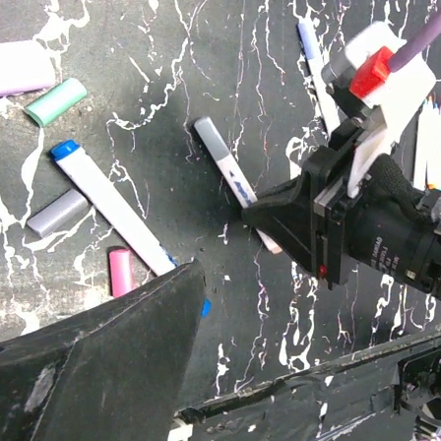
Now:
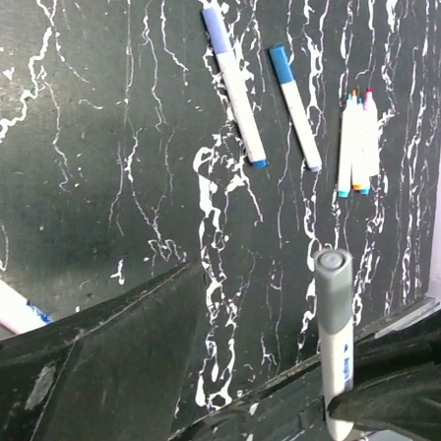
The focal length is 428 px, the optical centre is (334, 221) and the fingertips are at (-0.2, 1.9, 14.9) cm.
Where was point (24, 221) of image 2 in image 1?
[160, 183]
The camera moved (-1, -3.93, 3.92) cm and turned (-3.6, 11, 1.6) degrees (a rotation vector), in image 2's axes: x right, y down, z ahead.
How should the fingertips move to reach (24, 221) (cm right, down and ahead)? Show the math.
In image 1: (160, 183)
Lens distortion: small
With the camera's turn undone = (160, 183) rotated by (3.6, -11, -1.6) degrees = (51, 157)
Shift in y = 157 - 221 = -64 px
Pixels from centre = 157 - 221 = -64 px
Depth = (focal length * move down - pixels from centre * move ahead) / shift = (428 * (-3.93) - (-64) * 3.92) / (-64) = (-1682.04 - (-250.88)) / (-64) = -1431.16 / (-64) = 22.4 cm
Right of the camera ~ -16.5 cm
Down from the camera ~ 0.0 cm
Offset = (right, down, depth) - fingertips = (-16.5, 0.0, 22.4) - (-0.2, 1.9, 14.9) = (-16.3, -1.9, 7.5) cm
Between the fingers? no
